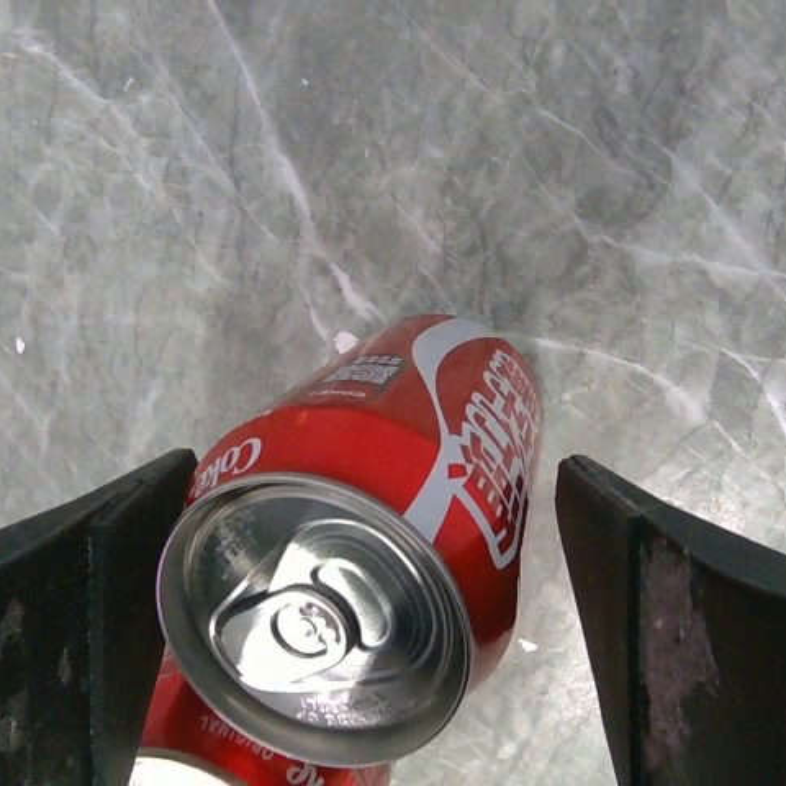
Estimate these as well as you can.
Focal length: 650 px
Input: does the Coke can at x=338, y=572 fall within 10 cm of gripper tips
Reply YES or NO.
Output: YES
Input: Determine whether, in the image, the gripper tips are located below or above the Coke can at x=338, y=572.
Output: above
